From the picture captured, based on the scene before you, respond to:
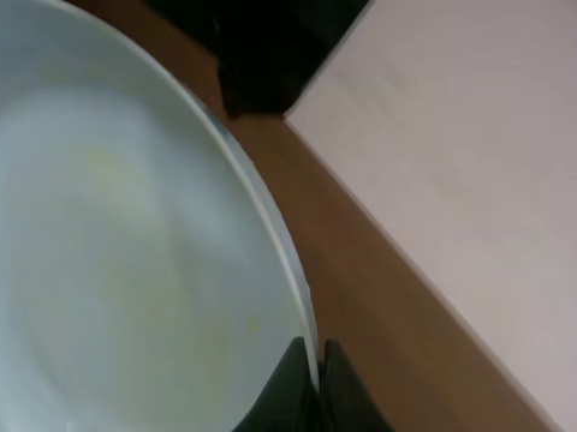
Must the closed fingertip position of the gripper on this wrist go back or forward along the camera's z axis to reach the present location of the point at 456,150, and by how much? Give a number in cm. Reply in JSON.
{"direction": "forward", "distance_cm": 41.5}

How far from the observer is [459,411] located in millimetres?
480

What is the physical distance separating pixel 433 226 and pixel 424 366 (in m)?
0.195

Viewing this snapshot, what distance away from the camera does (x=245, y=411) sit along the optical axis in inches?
4.24

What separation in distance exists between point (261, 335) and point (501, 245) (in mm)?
512

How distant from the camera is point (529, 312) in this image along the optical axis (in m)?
0.520

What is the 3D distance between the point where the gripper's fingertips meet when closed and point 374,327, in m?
0.419

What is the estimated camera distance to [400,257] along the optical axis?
23.93 inches

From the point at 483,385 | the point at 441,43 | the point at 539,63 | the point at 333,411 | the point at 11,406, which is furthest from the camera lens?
the point at 483,385

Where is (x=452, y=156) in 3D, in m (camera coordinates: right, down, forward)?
(0.223, -0.081, 0.515)

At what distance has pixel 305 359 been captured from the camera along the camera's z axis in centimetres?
7.9

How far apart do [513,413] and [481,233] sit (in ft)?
0.875

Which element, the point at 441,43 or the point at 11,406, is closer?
the point at 11,406

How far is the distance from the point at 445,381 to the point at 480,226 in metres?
0.213

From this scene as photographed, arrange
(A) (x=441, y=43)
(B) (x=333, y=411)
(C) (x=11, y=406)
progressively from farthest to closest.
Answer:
(A) (x=441, y=43), (C) (x=11, y=406), (B) (x=333, y=411)

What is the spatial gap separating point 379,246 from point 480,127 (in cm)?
22.3

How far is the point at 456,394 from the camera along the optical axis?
49.5 centimetres

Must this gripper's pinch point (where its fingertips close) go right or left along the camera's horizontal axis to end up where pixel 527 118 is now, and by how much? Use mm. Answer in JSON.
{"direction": "right", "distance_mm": 285}

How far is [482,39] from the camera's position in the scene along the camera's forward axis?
0.456 metres

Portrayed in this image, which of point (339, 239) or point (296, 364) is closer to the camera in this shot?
point (296, 364)

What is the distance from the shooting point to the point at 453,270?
0.562 metres

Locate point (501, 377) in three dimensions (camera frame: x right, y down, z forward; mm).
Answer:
(326, 247, 572)

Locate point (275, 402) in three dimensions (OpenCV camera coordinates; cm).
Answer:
(-0.2, 3.0, 6.3)

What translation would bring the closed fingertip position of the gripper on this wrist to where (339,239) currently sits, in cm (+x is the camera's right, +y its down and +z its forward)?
(6.7, -0.1, 46.0)

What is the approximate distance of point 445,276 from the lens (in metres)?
0.572

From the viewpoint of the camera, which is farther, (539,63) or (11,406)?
(539,63)

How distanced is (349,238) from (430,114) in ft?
0.677
